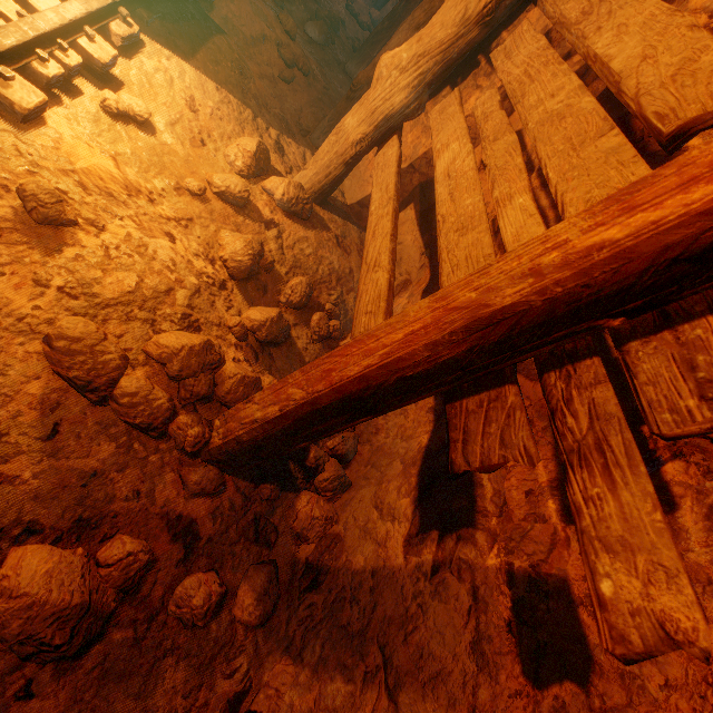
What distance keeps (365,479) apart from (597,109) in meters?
2.09

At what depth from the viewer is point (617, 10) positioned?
1499mm

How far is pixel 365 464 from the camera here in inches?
96.3

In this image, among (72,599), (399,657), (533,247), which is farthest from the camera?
(399,657)

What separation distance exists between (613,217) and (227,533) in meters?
1.97

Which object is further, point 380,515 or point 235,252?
point 235,252

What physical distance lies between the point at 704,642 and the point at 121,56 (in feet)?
13.1

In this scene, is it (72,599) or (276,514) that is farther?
(276,514)

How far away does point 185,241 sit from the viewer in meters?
2.24

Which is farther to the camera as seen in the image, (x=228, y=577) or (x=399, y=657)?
(x=228, y=577)

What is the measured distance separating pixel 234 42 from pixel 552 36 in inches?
117

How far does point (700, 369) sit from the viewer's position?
2.37 ft

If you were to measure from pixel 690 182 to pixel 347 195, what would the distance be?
3753 millimetres

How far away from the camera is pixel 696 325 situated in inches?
30.0

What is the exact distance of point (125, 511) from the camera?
1.48m

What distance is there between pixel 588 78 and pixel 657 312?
2.34m

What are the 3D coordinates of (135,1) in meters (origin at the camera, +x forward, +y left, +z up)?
(2.62, 1.62, 2.60)

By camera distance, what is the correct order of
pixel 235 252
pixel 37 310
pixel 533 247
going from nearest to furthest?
pixel 533 247
pixel 37 310
pixel 235 252

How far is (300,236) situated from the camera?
305 cm

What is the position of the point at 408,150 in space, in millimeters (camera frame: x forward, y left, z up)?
(3674, -534, 2118)

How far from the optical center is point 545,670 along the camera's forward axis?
107 cm

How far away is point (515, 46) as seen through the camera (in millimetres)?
2096

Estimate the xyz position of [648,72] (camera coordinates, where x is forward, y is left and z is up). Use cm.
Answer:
(120, -98, 95)
